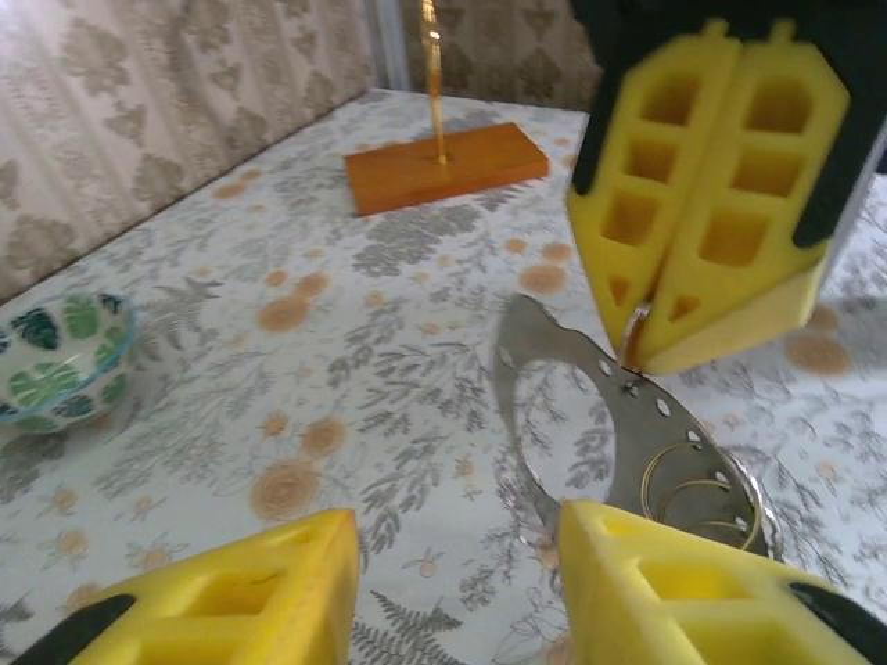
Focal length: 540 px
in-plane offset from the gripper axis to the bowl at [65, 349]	299 mm to the left; 120 mm down
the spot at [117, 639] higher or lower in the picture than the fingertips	lower
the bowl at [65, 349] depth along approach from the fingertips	297 mm
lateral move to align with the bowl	299 mm to the left
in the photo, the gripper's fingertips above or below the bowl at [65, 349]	below
